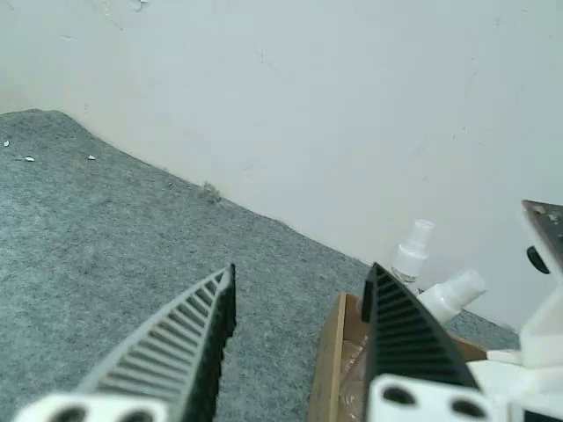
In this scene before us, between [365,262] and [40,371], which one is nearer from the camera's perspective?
[40,371]

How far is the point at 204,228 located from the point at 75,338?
0.215 m

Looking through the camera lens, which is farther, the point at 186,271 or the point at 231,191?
the point at 231,191

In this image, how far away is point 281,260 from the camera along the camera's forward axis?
0.523 m

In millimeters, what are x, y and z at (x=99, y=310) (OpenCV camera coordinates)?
(-167, 91, 371)

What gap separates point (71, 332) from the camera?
345mm

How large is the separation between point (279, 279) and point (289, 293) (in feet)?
0.078

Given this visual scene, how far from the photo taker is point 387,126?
1.613ft

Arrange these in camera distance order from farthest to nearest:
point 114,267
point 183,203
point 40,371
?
point 183,203 > point 114,267 > point 40,371

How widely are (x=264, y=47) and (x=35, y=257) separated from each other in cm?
35.3

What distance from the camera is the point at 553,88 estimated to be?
16.35 inches

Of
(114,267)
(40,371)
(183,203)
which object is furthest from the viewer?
(183,203)

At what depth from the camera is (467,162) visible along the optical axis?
48.0 centimetres

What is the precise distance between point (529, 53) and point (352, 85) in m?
0.185

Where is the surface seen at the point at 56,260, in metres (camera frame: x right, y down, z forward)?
(-0.225, 0.048, 0.403)

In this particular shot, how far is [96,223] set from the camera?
46.6 centimetres

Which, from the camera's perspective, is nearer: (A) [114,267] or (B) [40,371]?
(B) [40,371]

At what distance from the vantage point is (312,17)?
0.466m

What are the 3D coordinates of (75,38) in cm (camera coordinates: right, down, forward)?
(-29.8, -25.5, 57.9)

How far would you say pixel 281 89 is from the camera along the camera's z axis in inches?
20.29

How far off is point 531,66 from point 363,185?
22.5 cm

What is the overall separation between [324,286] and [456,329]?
0.617 ft

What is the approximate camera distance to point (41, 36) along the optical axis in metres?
0.596
